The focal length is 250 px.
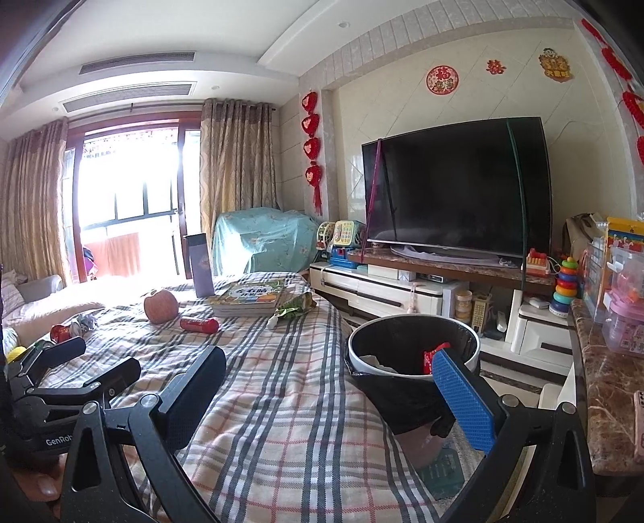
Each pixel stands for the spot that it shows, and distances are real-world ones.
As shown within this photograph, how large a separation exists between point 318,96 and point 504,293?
2.234 meters

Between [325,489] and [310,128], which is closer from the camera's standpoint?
[325,489]

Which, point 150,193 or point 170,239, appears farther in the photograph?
point 170,239

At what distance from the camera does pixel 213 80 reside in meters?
1.697

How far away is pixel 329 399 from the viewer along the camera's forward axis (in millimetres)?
265

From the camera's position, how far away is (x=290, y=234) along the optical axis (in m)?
2.037

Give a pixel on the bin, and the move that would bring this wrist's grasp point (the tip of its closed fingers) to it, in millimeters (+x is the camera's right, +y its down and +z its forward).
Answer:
(356, 360), offset (37, 72, 176)

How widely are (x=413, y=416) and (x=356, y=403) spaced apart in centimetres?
7.4

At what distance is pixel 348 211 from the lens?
6.943ft

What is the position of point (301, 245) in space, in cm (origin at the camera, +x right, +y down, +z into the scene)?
(-20.8, -25.4, 202.1)

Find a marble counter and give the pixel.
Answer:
(608, 386)

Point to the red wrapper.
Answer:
[427, 361]

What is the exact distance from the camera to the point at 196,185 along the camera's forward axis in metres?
2.329

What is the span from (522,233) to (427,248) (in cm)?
60.2

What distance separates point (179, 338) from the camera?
16.41 inches

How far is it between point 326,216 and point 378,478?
2.135m

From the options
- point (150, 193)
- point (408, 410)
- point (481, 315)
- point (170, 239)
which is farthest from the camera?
point (170, 239)

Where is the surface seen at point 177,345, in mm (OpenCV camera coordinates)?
(-284, 131, 396)

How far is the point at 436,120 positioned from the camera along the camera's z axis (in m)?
1.267

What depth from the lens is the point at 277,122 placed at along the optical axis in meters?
2.672
